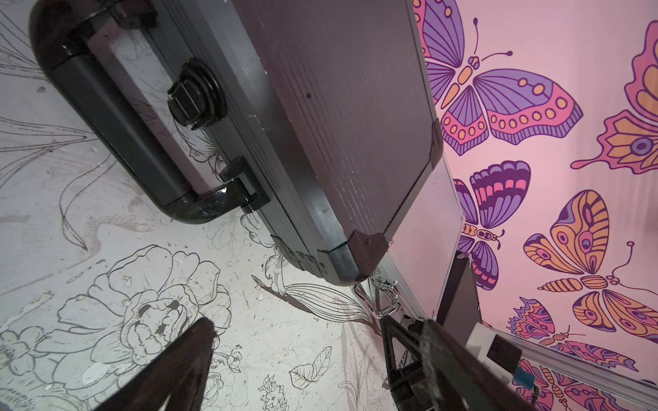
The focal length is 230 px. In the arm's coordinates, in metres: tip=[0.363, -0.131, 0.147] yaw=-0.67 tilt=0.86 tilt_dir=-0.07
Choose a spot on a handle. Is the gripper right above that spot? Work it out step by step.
Handle: at (65, 22)
Going straight down, the gripper lands at: (206, 263)
Gap right in the picture ≈ -0.075 m
Gap up in the picture ≈ 0.138 m
Picture right, in the arm's axes = (cos(yaw), sin(yaw)) = (cos(-0.67), sin(-0.67)) = (0.784, -0.621)
Picture up, in the arm's axes = (-sin(yaw), cos(yaw)) = (0.621, 0.784)
Move = gap right × picture right + gap up × picture up = -0.075 × (0.784, -0.621) + 0.138 × (0.621, 0.784) = (0.027, 0.155) m
Target = tip + move = (0.363, -0.131) + (0.027, 0.155) = (0.390, 0.024) m
Length of the move = √(0.027² + 0.155²) = 0.157 m
Lined up (within 0.02 m)? 0.157 ≥ 0.02, so no
